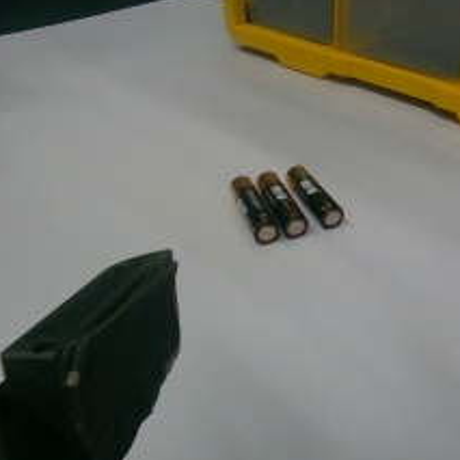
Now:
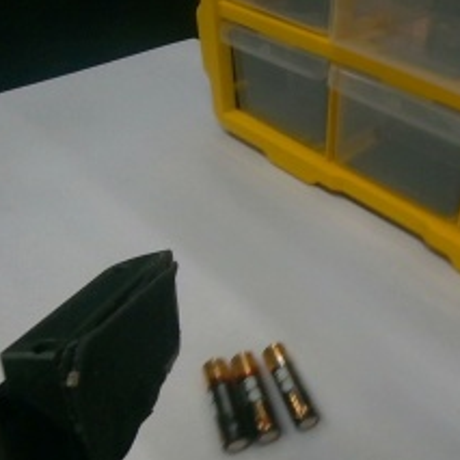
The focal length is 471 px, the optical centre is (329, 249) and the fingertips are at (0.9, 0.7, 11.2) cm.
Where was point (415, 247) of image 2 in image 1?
[423, 115]
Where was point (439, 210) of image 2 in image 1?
[446, 74]
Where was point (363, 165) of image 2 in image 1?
[371, 47]
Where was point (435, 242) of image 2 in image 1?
[442, 103]
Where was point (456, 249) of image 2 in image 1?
out of view
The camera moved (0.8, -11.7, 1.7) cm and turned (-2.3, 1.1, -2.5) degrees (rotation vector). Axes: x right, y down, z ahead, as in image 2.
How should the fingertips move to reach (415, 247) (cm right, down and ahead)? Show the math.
Match in image 1: (423, 115)
Lens distortion: small
Without the rotation = (423, 115) rotated by (2.3, -1.1, 2.5) degrees = (421, 99)
Shift in y = 99 − 247 = -148 px
Pixels from centre = 99 − 249 = -150 px
Depth = (focal length × move down − pixels from centre × move ahead) / shift = (471 × (-11.7) − (-150) × 1.7) / (-148) = (-5510.7 − (-255)) / (-148) = -5255.7 / (-148) = 35.5 cm
Right of the camera = (x − centre x) × depth / focal length = (415 − 329) × 35.5 / 471 = 6.5 cm
Down from the camera = (y − centre y) × depth / focal length = (247 − 249) × 35.5 / 471 = -0.2 cm
From the fingertips = (right, down, depth) − fingertips = (6.5, -0.2, 35.5) − (0.9, 0.7, 11.2) = (5.6, -0.9, 24.3) cm
Between the fingers? no
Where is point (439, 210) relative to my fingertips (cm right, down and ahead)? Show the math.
Match in image 1: (446, 74)
Lens distortion: small
Without the rotation = (446, 74) rotated by (2.3, -1.1, 2.5) degrees = (446, 58)
Shift in y = 58 − 210 = -152 px
Pixels from centre = 58 − 249 = -191 px
Depth = (focal length × move down − pixels from centre × move ahead) / shift = (471 × (-11.7) − (-191) × 1.7) / (-152) = (-5510.7 − (-324.7)) / (-152) = -5186 / (-152) = 34.1 cm
Right of the camera = (x − centre x) × depth / focal length = (439 − 329) × 34.1 / 471 = 8.0 cm
Down from the camera = (y − centre y) × depth / focal length = (210 − 249) × 34.1 / 471 = -2.8 cm
From the fingertips = (right, down, depth) − fingertips = (8.0, -2.8, 34.1) − (0.9, 0.7, 11.2) = (7.1, -3.5, 22.9) cm
Between the fingers? no
